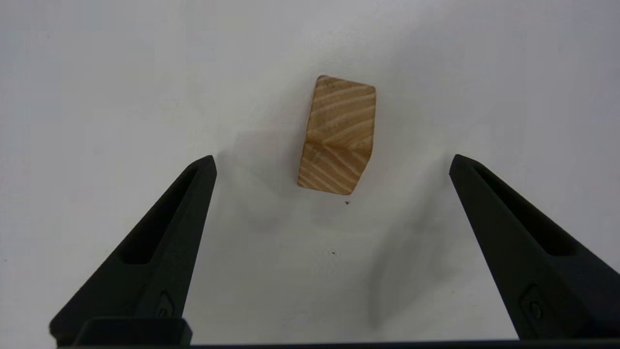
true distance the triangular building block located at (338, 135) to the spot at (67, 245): 6 in
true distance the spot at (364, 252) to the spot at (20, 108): 6 in
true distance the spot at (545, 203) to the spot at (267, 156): 5 in
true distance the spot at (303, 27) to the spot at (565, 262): 5 in
